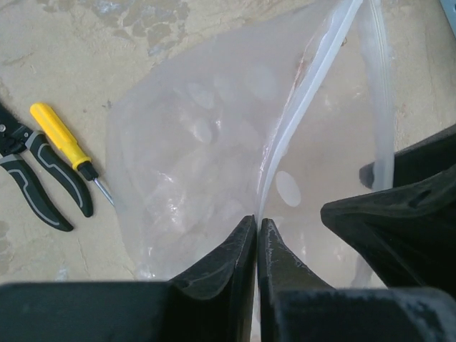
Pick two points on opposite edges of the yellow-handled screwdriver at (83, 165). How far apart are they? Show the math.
True span: about 13.0 cm
Edges: (35, 103), (113, 203)
Span in pixels = sqrt((113 - 35)^2 + (203 - 103)^2) = 127 px
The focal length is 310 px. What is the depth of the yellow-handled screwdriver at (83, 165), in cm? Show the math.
Depth = focal length * true span / span in pixels = 310 * 13.0 / 127 = 31.7 cm
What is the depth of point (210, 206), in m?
0.328
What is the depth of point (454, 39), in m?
0.338
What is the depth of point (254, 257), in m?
0.093
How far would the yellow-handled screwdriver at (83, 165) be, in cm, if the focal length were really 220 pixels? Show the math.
Depth = focal length * true span / span in pixels = 220 * 13.0 / 127 = 22.5 cm
